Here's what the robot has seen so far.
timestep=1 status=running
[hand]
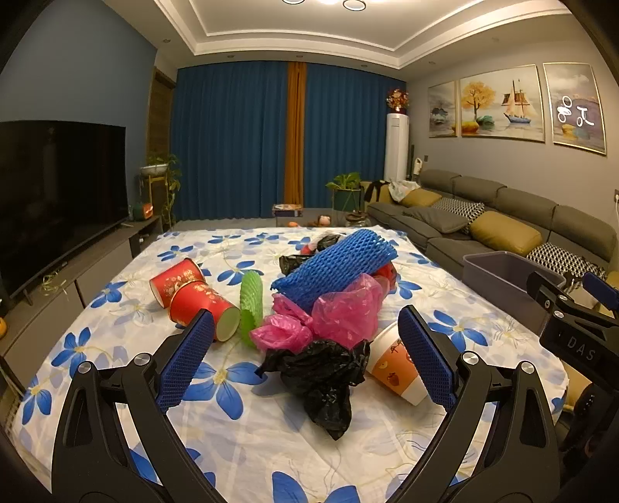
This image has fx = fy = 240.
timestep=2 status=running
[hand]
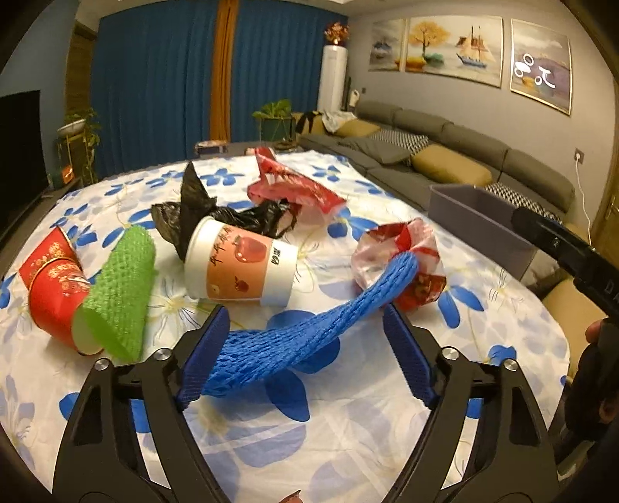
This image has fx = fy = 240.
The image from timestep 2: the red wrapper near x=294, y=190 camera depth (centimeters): 28.2
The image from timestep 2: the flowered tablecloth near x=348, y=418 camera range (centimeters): 11.9
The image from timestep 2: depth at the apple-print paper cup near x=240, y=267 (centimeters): 15.7
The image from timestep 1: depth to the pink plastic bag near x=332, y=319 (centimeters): 24.3
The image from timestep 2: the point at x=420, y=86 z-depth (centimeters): 181.8
